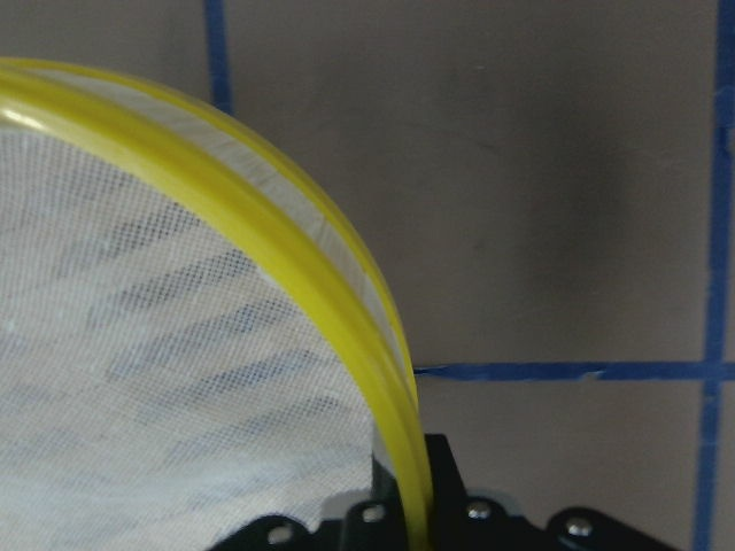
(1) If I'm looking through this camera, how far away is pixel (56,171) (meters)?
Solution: ~0.125 m
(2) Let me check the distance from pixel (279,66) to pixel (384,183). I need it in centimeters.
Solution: ~7.6 cm
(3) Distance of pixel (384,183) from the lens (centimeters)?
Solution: ~26.3 cm
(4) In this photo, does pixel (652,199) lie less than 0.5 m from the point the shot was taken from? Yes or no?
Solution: yes
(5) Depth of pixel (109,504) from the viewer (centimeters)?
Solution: ~15.7 cm
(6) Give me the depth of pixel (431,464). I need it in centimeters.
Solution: ~14.0 cm
